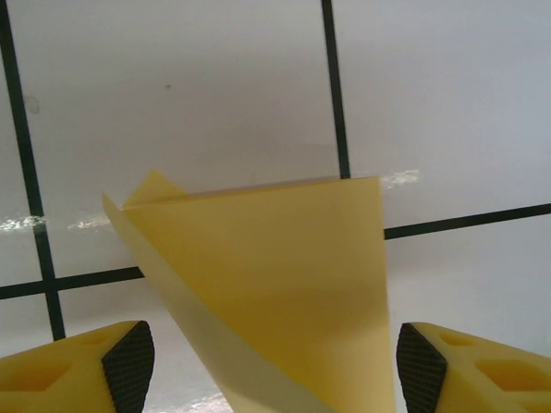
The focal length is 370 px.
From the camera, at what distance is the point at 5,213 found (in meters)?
0.110

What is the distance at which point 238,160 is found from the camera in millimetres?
121

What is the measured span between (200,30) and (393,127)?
0.073 metres

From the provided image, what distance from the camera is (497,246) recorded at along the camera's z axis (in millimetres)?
139

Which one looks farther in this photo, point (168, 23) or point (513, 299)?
point (513, 299)

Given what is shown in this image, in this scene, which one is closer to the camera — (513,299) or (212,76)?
(212,76)

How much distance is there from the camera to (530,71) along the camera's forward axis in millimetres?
136

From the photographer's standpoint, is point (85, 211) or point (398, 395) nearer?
point (85, 211)

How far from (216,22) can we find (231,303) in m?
0.090

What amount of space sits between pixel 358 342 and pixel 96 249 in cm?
9.3

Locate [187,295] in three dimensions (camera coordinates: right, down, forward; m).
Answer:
(-0.028, 0.028, 0.115)

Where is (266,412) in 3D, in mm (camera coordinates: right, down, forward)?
(-3, 67, 118)

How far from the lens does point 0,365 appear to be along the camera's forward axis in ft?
0.221

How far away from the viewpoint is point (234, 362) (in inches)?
4.55

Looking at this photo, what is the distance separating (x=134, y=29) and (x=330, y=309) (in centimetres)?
11.0

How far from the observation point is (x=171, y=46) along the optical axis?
114 mm

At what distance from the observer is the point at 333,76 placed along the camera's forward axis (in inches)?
4.87

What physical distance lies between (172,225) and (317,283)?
0.051m

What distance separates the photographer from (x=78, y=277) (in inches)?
4.53

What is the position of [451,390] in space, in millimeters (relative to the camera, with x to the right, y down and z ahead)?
(33, 34, 68)

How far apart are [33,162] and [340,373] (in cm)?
12.1
